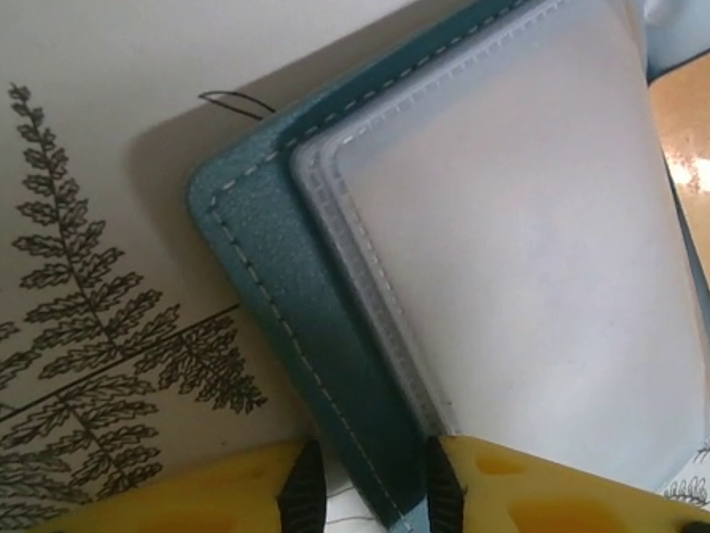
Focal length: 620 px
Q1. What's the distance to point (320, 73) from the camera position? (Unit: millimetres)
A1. Roughly 77 millimetres.

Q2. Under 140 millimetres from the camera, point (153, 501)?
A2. Yep.

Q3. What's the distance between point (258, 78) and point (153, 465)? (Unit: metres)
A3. Roughly 0.052 metres.

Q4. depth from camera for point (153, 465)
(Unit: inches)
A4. Roughly 3.3 inches.

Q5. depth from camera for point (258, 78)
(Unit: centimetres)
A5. Roughly 7.4 centimetres.

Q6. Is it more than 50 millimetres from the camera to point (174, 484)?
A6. Yep.

